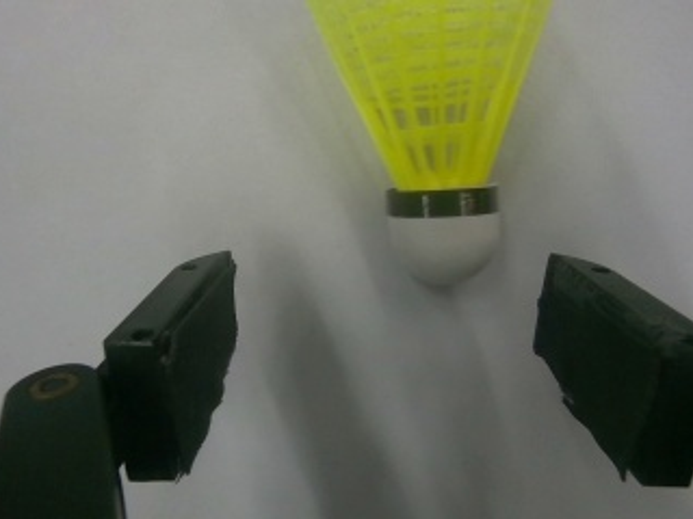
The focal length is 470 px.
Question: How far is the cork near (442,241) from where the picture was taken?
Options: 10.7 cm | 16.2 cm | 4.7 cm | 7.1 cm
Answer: 10.7 cm

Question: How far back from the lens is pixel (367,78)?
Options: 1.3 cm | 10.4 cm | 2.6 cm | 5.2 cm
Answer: 10.4 cm

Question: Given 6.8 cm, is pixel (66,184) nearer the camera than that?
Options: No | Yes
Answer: No

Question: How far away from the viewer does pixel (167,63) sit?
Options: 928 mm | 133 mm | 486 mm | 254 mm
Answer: 133 mm

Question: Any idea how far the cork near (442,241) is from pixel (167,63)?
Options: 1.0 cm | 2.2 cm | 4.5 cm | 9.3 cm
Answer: 9.3 cm

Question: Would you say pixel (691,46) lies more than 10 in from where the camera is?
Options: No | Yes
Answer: No

